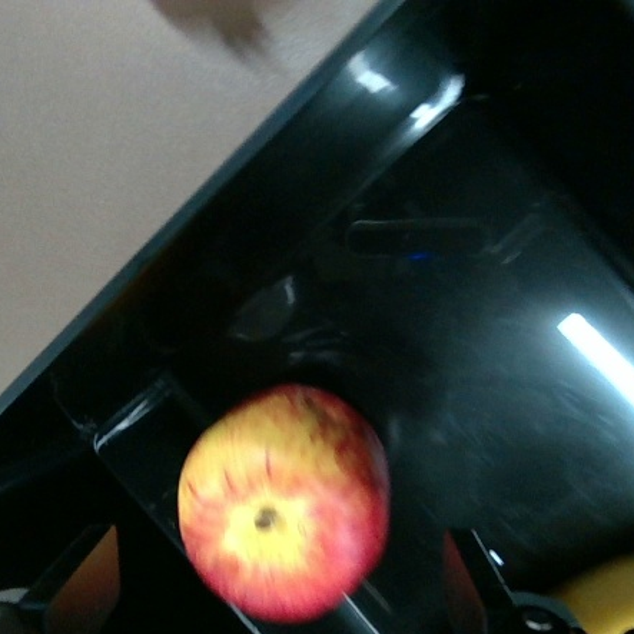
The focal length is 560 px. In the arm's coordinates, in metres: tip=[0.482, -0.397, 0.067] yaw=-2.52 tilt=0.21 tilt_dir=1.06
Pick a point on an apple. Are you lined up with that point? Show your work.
Apple: pixel (284, 493)
Going straight down, the gripper lands at: (280, 559)
Offset right in the image ≈ 0.002 m
Offset up in the image ≈ 0.022 m
Image right, in the arm's axes = (cos(yaw), sin(yaw)) = (cos(-2.52), sin(-2.52)) = (-0.813, -0.582)
Image up, in the arm's axes = (-sin(yaw), cos(yaw)) = (0.582, -0.813)
Move = offset right · image right + offset up · image up = 0.002 · (-0.813, -0.582) + 0.022 · (0.582, -0.813) = (0.011, -0.019) m
New position = tip + move = (0.482, -0.397) + (0.011, -0.019) = (0.493, -0.416) m
Distance to move = √(0.011² + (-0.019)²) = 0.022 m
Lined up (within 0.02 m)? 0.022 ≥ 0.02, so no
